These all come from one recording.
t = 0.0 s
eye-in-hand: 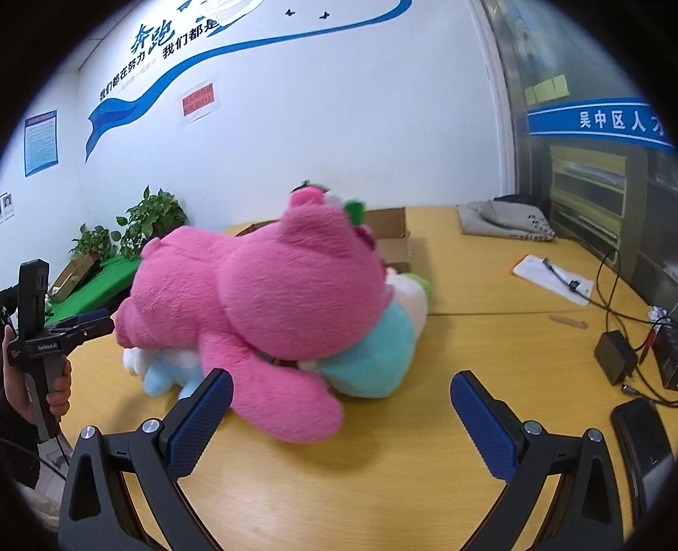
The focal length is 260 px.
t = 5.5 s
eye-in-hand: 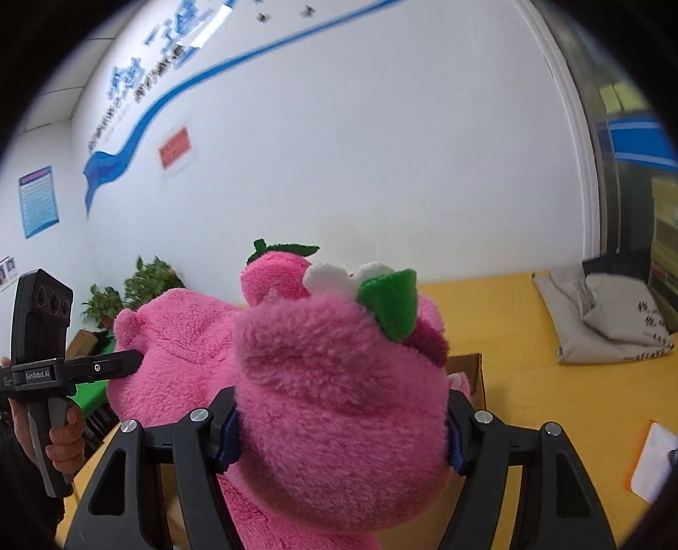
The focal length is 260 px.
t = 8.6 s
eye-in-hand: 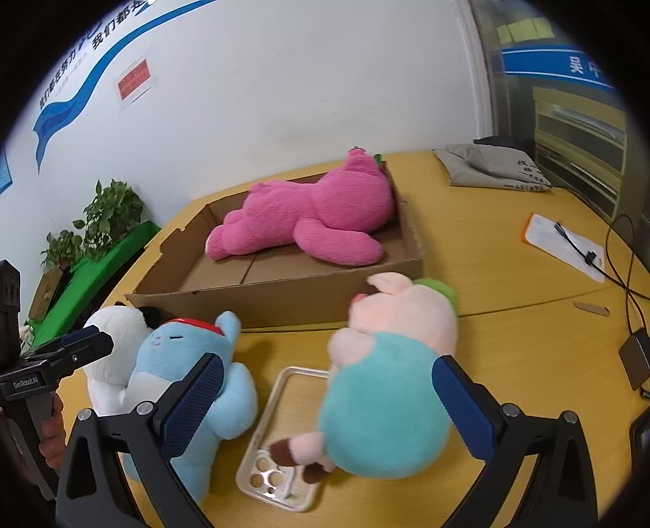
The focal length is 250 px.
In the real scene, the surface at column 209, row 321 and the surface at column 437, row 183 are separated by 593 mm, point to point.
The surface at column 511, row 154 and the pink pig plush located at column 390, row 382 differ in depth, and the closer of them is the pink pig plush located at column 390, row 382.
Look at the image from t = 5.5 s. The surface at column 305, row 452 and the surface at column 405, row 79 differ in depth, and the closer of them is the surface at column 305, row 452.
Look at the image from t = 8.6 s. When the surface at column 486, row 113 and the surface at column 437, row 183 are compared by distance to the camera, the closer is the surface at column 437, row 183.
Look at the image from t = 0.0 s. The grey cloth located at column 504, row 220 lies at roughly 637 mm from the camera.
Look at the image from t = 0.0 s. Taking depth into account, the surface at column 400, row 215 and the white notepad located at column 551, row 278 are 405 mm apart.
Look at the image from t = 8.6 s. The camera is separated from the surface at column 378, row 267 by 242 mm.
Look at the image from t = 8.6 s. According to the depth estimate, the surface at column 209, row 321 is 317 mm from the camera.
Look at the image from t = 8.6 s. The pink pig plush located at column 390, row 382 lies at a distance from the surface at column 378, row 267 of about 125 mm.
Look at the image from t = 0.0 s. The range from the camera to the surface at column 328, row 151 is 1007 mm.
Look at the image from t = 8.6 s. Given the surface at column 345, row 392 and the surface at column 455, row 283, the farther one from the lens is the surface at column 455, row 283.
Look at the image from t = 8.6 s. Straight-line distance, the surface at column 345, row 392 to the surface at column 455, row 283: 239 mm.
